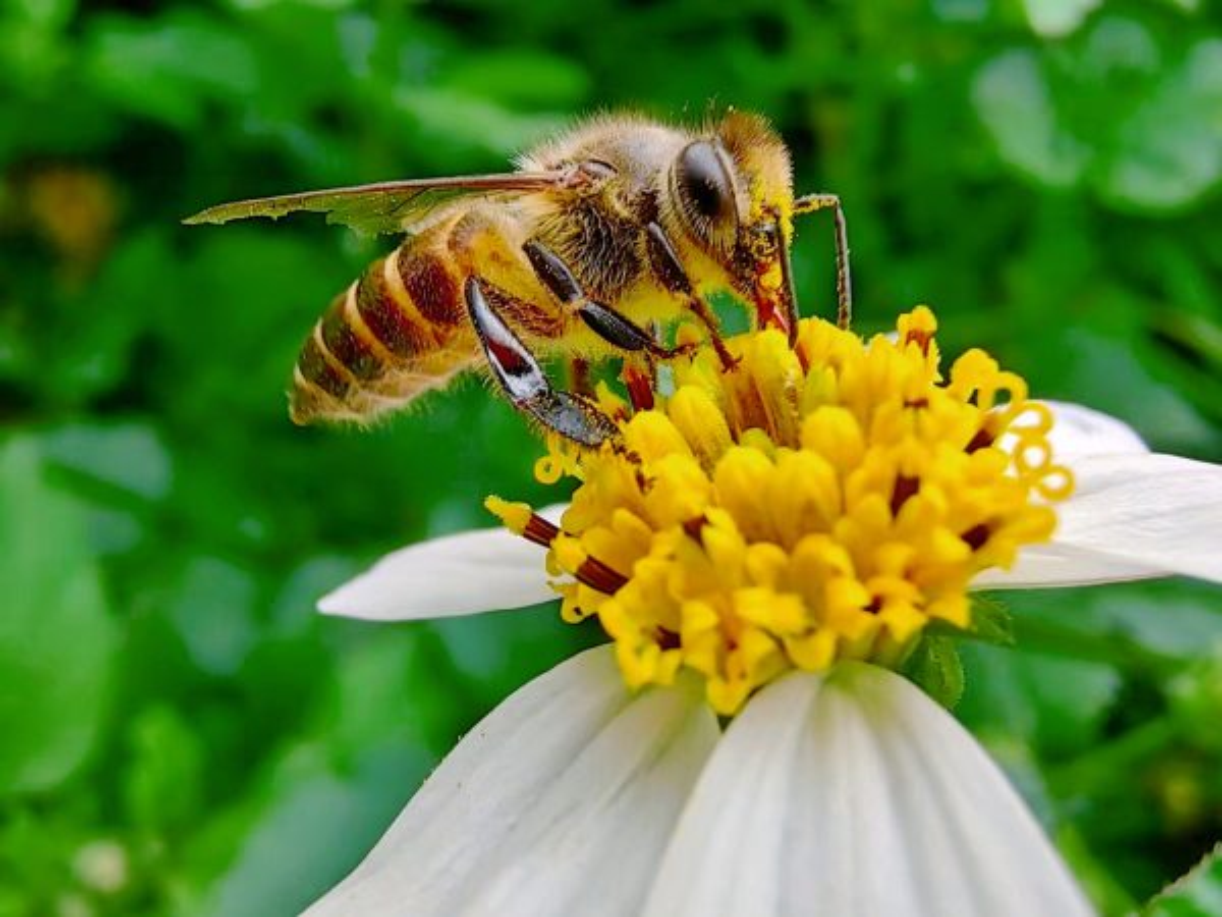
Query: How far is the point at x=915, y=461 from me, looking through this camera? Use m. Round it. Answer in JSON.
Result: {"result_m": 0.05}
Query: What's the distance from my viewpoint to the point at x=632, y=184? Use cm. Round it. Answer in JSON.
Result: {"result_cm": 5}
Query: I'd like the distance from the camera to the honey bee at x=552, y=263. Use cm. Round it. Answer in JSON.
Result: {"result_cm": 5}
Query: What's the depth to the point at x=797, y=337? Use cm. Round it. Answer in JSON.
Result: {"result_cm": 5}
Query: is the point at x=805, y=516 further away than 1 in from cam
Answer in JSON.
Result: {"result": true}
